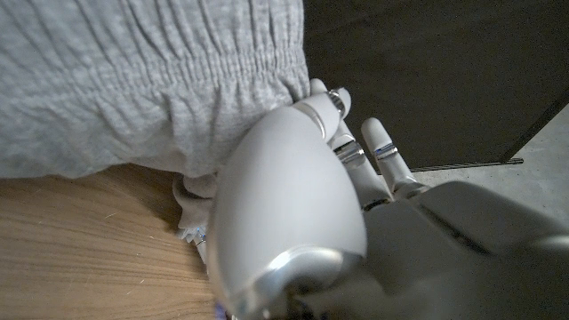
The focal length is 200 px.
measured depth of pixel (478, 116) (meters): 0.60
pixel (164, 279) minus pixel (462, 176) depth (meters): -0.61
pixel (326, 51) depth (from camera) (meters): 0.49
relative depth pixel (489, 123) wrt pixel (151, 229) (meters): 0.34
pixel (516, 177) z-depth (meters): 0.85
